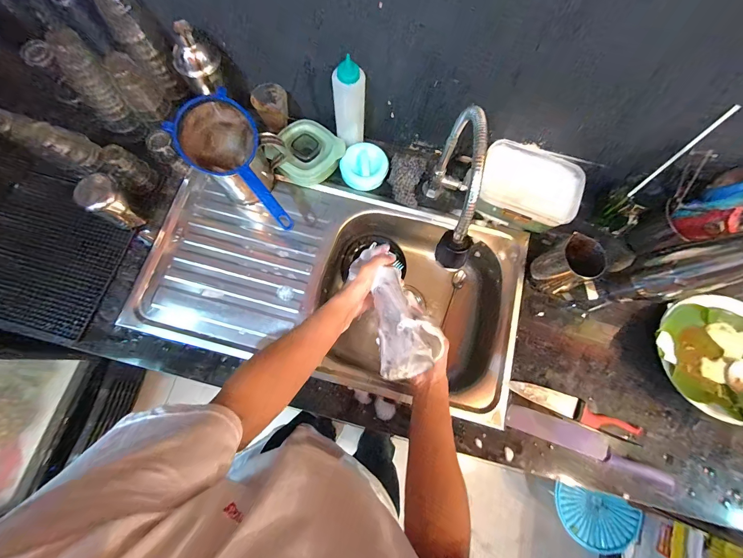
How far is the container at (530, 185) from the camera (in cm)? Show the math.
Edge pixels: (482, 176), (581, 200)
True span ≈ 21.5 cm
Span in pixels = sqrt((581 - 482)^2 + (200 - 176)^2) = 102 px
Focal length ≈ 320 px
Distance from the camera = focal length * true span / span in pixels = 320 * 21.5 / 102 = 67.5 cm
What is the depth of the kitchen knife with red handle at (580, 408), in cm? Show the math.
Edge pixels: (509, 383), (641, 436)
True span ≈ 26.2 cm
Span in pixels = sqrt((641 - 509)^2 + (436 - 383)^2) = 142 px
Distance from the camera = focal length * true span / span in pixels = 320 * 26.2 / 142 = 59.0 cm
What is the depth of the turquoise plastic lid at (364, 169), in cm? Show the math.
Edge pixels: (338, 166), (389, 166)
True span ≈ 11.0 cm
Span in pixels = 389 - 338 = 51 px
Distance from the camera = focal length * true span / span in pixels = 320 * 11.0 / 51 = 69.0 cm
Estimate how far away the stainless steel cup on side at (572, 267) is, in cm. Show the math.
Edge pixels: (529, 265), (607, 265)
True span ≈ 14.6 cm
Span in pixels = 607 - 529 = 78 px
Distance from the camera = focal length * true span / span in pixels = 320 * 14.6 / 78 = 59.9 cm
